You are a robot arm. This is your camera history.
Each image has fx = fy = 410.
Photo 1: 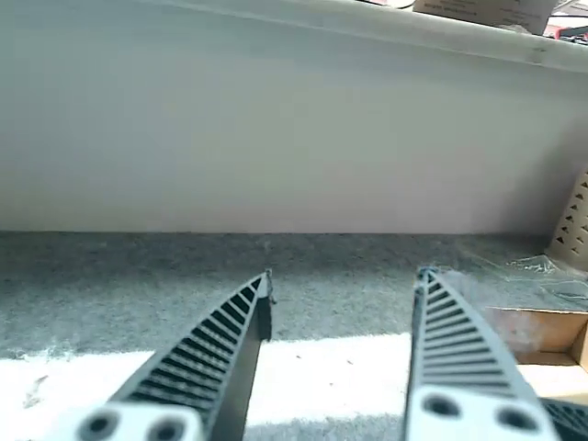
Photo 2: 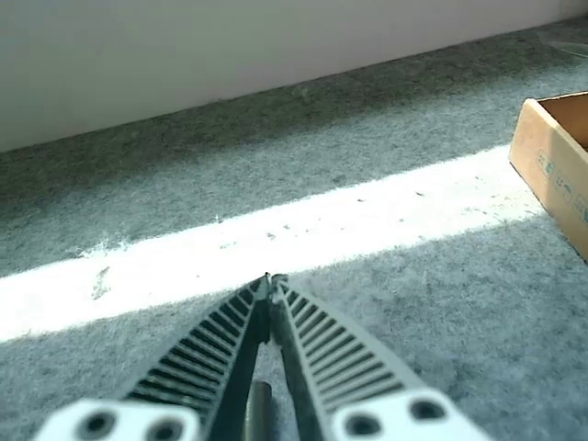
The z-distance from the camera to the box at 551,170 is 263 mm.
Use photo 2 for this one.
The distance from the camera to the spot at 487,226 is 271 mm.
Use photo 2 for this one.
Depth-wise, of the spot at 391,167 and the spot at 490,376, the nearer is the spot at 490,376.
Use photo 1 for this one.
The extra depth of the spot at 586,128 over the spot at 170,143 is 131 mm.
